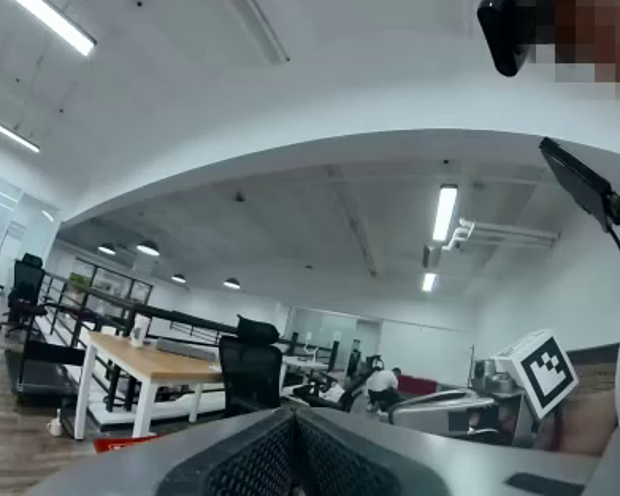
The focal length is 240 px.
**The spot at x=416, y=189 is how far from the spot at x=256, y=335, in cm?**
302.2 centimeters

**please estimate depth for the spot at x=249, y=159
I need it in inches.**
65.5 inches

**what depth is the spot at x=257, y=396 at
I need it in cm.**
124.6 centimeters

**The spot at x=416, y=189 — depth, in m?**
3.359 meters

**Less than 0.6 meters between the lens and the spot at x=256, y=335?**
No

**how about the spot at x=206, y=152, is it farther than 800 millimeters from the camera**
Yes

